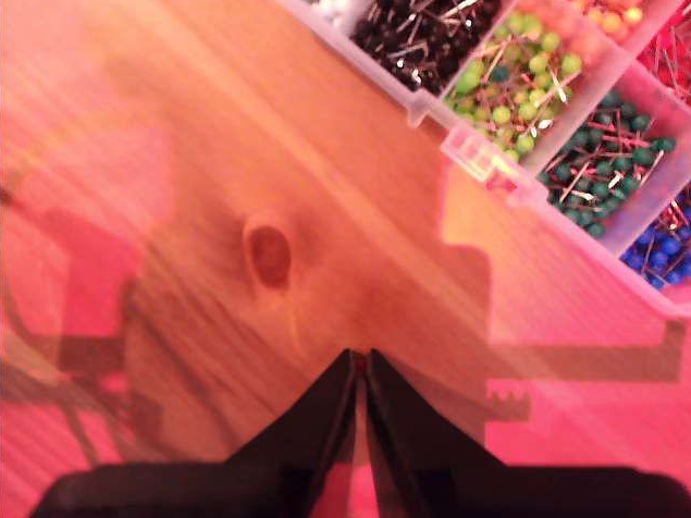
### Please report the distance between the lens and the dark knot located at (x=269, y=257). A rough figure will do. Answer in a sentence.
Relative to the camera, the dark knot located at (x=269, y=257) sits at a depth of 5 inches.

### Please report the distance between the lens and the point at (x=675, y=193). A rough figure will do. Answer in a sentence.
Relative to the camera, the point at (x=675, y=193) sits at a depth of 4 inches.

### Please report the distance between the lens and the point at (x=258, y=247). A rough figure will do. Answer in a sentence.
Relative to the camera, the point at (x=258, y=247) sits at a depth of 5 inches.

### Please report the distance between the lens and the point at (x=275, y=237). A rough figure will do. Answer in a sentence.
Relative to the camera, the point at (x=275, y=237) sits at a depth of 5 inches.

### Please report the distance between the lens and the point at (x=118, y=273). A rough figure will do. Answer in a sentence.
Relative to the camera, the point at (x=118, y=273) sits at a depth of 5 inches.

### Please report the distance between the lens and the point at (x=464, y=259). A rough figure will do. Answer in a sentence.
Relative to the camera, the point at (x=464, y=259) sits at a depth of 5 inches.

